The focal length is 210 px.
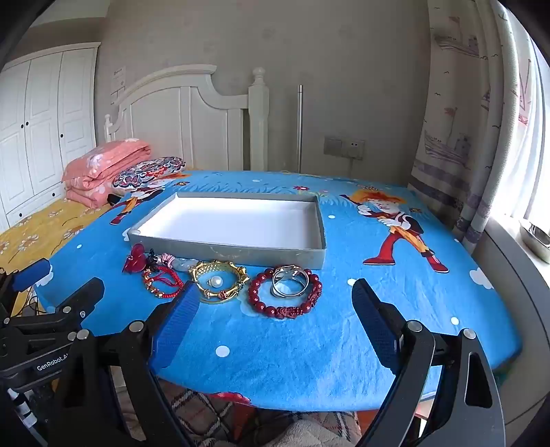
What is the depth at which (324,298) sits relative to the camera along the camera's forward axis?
0.220 m

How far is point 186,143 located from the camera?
105.0cm

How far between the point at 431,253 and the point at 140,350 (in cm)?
38.4

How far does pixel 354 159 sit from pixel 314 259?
2.428 feet

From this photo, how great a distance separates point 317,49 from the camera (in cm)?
66.2

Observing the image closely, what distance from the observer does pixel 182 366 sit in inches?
5.61

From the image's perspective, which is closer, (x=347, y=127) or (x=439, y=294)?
(x=439, y=294)

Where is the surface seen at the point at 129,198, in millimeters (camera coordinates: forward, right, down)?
(466, -393, -78)

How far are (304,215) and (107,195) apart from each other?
1.082 m

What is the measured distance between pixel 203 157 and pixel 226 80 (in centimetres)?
43.1

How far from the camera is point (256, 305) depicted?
0.203 metres

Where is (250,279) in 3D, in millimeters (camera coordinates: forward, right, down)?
(245, -31, 62)

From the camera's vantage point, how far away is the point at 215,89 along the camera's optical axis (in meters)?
0.895

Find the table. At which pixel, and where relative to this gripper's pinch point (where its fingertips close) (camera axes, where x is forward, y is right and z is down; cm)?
[309, 361], offset (2.6, 2.7, 7.9)

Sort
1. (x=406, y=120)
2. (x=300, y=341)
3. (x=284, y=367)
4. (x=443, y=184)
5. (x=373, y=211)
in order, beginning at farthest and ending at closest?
1. (x=406, y=120)
2. (x=443, y=184)
3. (x=373, y=211)
4. (x=300, y=341)
5. (x=284, y=367)

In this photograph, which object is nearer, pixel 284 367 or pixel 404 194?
pixel 284 367

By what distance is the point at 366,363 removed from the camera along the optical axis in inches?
5.81

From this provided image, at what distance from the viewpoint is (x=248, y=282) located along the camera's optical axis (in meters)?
0.241
